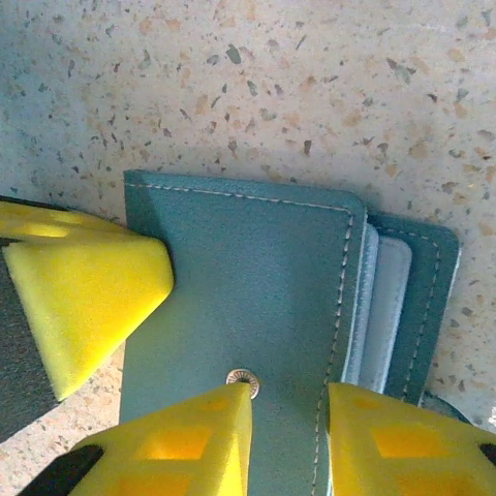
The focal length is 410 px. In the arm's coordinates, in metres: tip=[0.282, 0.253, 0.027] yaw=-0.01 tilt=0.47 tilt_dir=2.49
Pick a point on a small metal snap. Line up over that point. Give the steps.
Small metal snap: pixel (239, 372)
Where the gripper would land: (299, 383)
Offset right in the picture ~ -0.018 m
Offset up in the picture ~ 0.000 m
Picture right, in the arm's axes = (cos(yaw), sin(yaw)) = (cos(-0.01), sin(-0.01)) = (1.000, -0.010)
Picture up, in the arm's axes = (-sin(yaw), cos(yaw)) = (0.010, 1.000)
Move = offset right * picture right + offset up * picture up = -0.018 * (1.000, -0.010) + 0.000 * (0.010, 1.000) = (-0.018, 0.000) m
New position = tip + move = (0.282, 0.253) + (-0.018, 0.000) = (0.264, 0.253) m
Length of the move = sqrt((-0.018)**2 + 0.000**2) = 0.018 m
Already lined up (within 0.02 m)? 0.018 < 0.02, so yes
